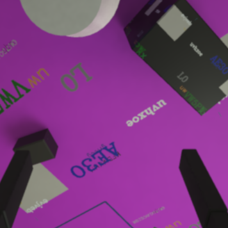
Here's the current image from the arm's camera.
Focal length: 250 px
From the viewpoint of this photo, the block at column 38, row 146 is 27.7 centimeters away.
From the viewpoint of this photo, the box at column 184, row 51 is 17.6 centimeters away.
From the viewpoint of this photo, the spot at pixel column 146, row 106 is 28.8 centimeters away.
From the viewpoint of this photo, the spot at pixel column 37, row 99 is 27.9 centimeters away.
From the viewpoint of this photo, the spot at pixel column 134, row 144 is 31.2 centimeters away.
